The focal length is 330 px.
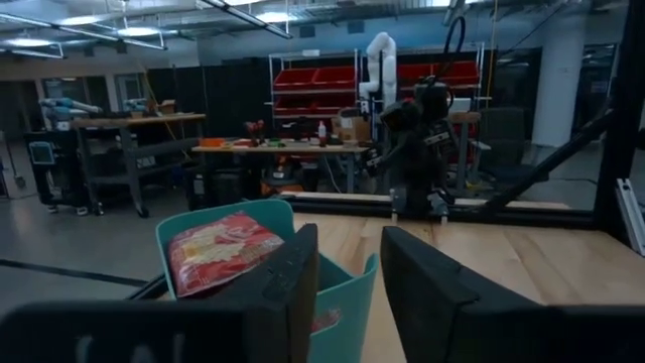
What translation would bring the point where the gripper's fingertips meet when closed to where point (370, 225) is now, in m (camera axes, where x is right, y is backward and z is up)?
(0.091, -0.617, -0.072)

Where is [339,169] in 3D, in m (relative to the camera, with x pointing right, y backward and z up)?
(0.160, -3.651, 0.161)

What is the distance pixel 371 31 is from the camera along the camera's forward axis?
4.69 m

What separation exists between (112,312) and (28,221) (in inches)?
173.72

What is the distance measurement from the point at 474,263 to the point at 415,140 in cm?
22.8

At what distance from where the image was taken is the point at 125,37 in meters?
4.76

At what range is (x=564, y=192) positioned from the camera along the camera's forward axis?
346.3 cm

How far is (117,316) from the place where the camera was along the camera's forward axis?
0.109 ft

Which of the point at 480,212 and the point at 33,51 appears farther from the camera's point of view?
the point at 33,51

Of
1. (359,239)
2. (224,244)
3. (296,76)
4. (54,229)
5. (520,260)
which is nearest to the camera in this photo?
(224,244)

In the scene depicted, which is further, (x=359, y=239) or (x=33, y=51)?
(x=33, y=51)

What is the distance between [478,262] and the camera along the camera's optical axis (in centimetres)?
54.2

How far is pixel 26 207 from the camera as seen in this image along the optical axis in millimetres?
3719

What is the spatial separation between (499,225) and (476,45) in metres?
4.42

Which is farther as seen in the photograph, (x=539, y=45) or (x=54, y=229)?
(x=539, y=45)

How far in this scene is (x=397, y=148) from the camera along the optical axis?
0.57 m

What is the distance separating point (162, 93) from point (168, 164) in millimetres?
1133

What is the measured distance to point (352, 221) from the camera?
75.1 cm

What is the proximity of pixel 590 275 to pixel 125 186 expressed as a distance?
13.654 feet

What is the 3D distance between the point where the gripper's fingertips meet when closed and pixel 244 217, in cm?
32.6

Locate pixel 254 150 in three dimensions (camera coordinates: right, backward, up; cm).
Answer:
(-66.2, -307.9, 31.7)

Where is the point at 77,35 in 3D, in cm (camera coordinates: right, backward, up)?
(-356.2, -464.2, 213.6)

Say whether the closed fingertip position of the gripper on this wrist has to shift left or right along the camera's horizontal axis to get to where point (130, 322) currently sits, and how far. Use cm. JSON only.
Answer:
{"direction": "left", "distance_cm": 3.1}

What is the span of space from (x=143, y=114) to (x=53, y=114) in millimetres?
888

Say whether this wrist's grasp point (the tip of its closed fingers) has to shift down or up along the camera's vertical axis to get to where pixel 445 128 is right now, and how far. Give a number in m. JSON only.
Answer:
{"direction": "up", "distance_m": 0.114}

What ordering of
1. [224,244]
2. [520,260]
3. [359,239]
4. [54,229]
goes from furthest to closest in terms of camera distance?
[54,229] > [359,239] > [520,260] > [224,244]

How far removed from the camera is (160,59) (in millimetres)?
4898
